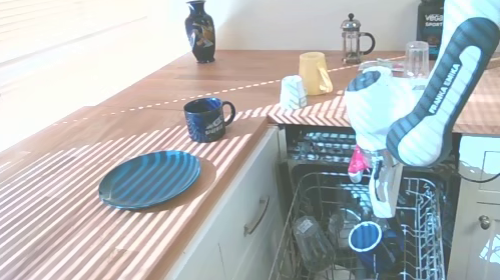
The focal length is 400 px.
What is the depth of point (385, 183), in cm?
73.4
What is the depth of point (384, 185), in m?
0.732
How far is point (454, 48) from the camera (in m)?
0.555
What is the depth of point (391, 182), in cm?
77.7
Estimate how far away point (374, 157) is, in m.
0.756
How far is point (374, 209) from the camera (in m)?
0.752
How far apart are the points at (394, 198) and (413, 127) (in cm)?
22.0
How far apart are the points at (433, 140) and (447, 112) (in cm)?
4.9
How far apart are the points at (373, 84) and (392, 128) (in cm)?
9.4
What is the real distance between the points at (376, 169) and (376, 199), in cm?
5.5
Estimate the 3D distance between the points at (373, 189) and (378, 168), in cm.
4.5
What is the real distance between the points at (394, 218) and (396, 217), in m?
0.006
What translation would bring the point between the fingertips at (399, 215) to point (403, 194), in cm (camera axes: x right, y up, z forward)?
1.3, 4.3, 1.6
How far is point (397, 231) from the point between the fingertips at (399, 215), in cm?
4.8
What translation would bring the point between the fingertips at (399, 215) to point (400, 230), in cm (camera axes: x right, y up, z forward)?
-1.0, -1.9, -4.5
